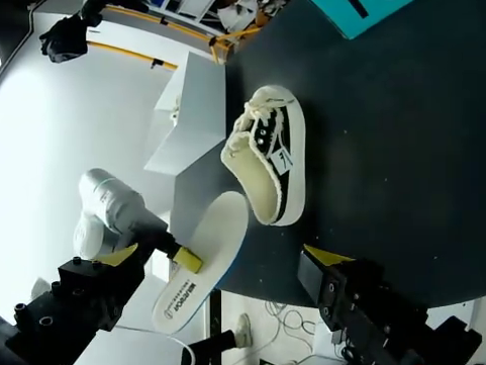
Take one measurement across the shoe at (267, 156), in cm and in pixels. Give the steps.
Real span ≈ 13.5 cm
Endpoints: (221, 156), (304, 156)
Span in pixels = 304 − 221 = 83 px
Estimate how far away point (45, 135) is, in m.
1.23
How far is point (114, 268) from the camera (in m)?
0.08
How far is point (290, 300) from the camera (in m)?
0.29
